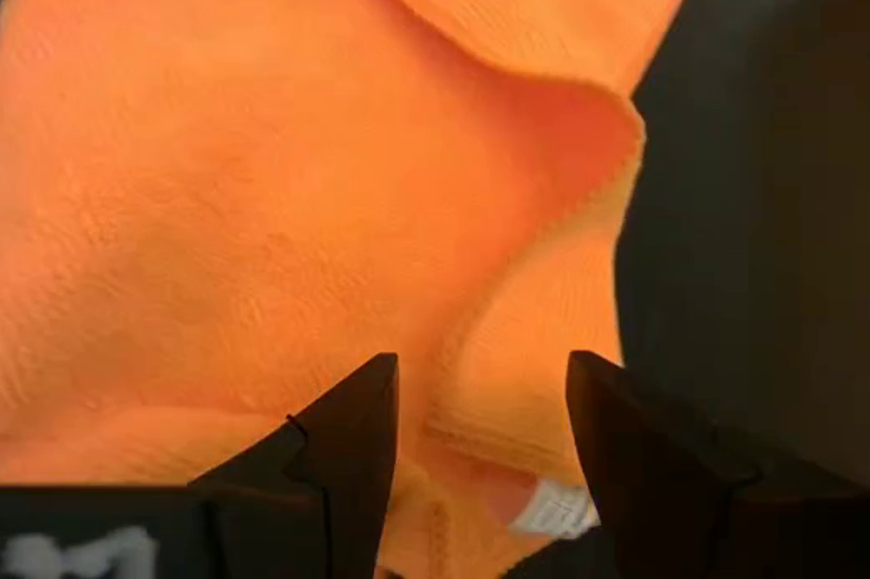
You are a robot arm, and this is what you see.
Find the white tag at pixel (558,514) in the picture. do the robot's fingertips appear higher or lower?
higher

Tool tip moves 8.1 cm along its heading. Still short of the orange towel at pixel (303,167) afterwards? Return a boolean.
false

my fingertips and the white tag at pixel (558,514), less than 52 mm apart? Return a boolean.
true

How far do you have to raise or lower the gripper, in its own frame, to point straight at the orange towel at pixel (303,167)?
up by 3.5 cm

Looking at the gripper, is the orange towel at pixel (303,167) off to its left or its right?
left

